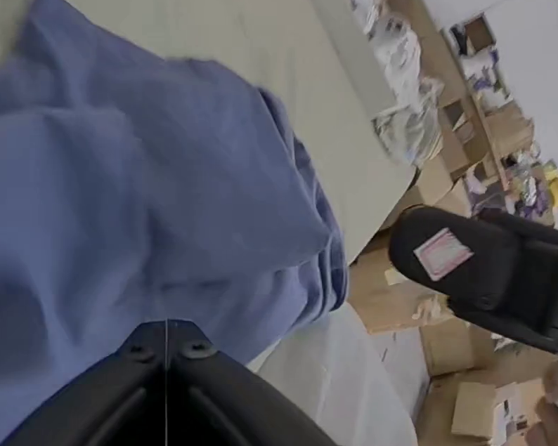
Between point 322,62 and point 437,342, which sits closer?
point 322,62

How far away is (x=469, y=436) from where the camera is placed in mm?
1637

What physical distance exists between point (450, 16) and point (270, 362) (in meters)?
2.73

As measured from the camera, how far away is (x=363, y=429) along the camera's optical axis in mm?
287

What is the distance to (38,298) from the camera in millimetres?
126

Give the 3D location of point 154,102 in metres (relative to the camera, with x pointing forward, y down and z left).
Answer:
(0.190, -0.062, 0.062)

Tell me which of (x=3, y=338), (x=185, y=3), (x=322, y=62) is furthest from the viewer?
(x=322, y=62)

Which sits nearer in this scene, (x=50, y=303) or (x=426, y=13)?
(x=50, y=303)

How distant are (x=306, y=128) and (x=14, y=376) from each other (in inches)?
14.79

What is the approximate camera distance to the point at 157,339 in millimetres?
97

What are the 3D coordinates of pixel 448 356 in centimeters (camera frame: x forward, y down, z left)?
(211.0, 75.1, -97.3)

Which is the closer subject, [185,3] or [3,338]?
[3,338]

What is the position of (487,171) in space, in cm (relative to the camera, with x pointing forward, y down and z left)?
(201.7, -23.3, -114.1)

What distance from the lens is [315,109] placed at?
48.2 centimetres

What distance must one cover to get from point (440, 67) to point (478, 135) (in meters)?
0.44

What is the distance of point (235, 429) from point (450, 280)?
142mm

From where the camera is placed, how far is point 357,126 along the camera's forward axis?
63.0cm

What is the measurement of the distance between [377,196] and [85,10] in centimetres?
49.4

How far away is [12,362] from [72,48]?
0.14 meters

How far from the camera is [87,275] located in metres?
0.15

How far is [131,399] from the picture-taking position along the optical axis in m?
0.07

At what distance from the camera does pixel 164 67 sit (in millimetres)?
228

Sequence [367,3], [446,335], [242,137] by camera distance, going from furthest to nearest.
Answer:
[446,335] → [367,3] → [242,137]
